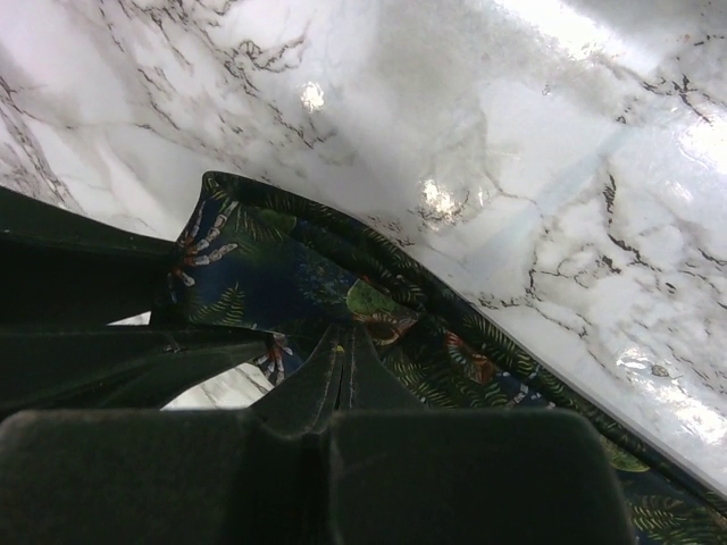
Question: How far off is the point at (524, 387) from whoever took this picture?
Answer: 0.151 m

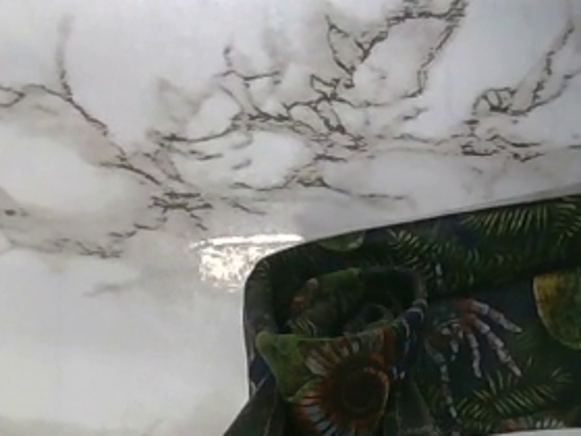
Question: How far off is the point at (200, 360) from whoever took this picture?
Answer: 0.215 m

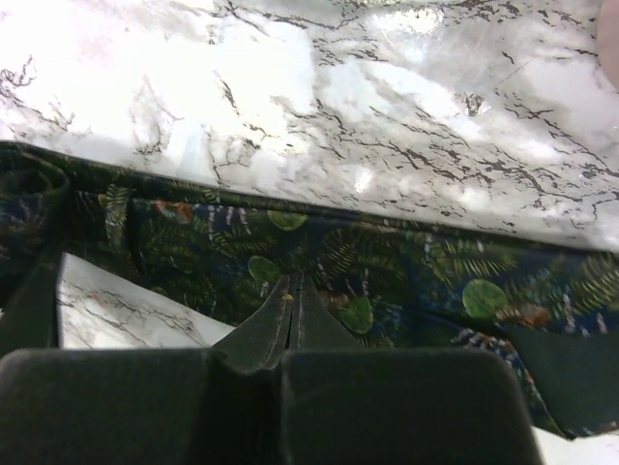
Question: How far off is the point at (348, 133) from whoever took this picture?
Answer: 0.140 m

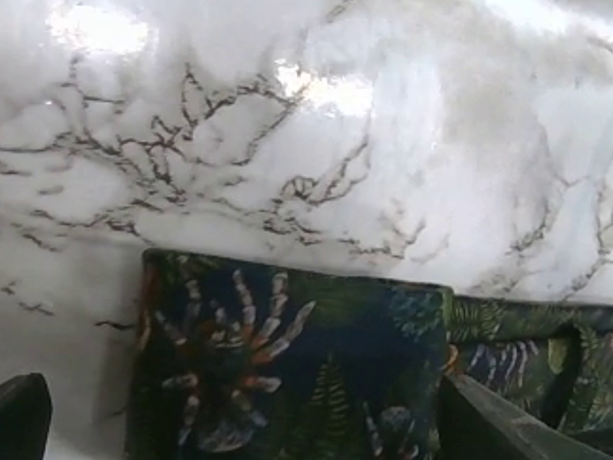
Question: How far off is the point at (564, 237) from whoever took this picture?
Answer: 0.247 m

